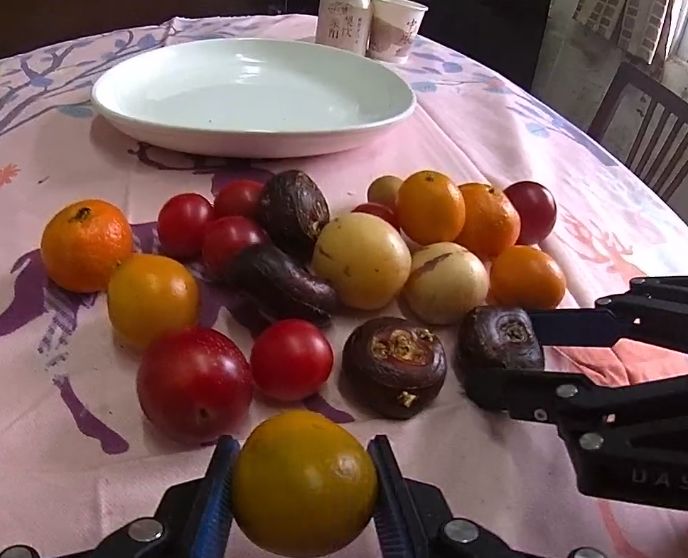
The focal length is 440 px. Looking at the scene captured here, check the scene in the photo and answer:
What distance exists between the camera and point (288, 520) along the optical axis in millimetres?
85

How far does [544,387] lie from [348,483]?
0.290 ft

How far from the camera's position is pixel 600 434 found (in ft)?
0.348

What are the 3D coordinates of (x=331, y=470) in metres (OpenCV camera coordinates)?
(-0.002, 0.042, 0.091)

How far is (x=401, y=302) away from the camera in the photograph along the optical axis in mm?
207

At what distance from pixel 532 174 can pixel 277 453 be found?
0.329m

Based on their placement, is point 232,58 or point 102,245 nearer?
point 102,245

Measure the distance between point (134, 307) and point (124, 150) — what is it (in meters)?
0.176

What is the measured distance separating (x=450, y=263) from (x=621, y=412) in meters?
0.099

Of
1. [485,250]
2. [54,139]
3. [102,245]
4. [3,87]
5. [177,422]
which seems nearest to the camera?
[177,422]

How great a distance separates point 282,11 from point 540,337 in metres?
1.241

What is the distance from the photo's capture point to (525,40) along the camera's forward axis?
4.392 ft

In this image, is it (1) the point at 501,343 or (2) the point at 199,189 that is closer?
(1) the point at 501,343

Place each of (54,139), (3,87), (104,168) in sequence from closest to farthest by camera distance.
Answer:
(104,168), (54,139), (3,87)

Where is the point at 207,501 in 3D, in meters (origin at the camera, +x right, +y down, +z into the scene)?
(-0.028, 0.046, 0.079)

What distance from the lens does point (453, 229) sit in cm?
20.8

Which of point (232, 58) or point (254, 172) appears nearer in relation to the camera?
point (254, 172)

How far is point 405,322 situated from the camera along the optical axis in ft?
0.571

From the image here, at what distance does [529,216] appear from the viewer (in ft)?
0.805

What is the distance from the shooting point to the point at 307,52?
41.3cm

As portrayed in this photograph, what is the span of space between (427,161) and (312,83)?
15.3cm

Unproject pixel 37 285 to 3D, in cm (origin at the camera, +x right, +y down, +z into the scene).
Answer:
(-15.1, -0.2, 17.9)

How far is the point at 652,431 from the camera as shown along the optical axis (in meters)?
0.096
